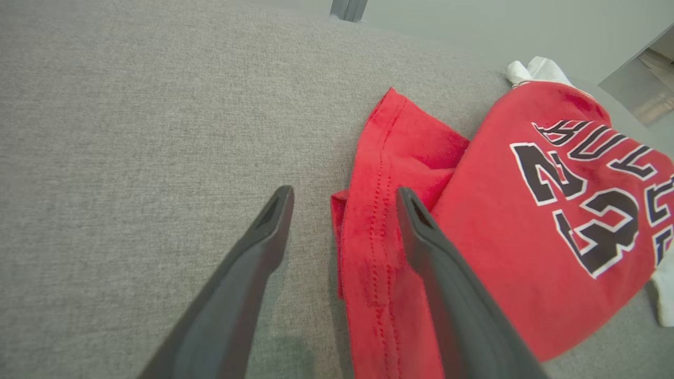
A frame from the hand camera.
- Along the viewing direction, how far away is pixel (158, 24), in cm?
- 19.1 cm
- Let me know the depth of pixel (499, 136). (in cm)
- 16.5 cm
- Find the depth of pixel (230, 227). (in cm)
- 12.5 cm
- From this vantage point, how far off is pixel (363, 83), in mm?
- 216 mm
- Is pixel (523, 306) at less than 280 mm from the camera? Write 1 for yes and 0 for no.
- 1
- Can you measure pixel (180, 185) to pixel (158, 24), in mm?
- 149 mm
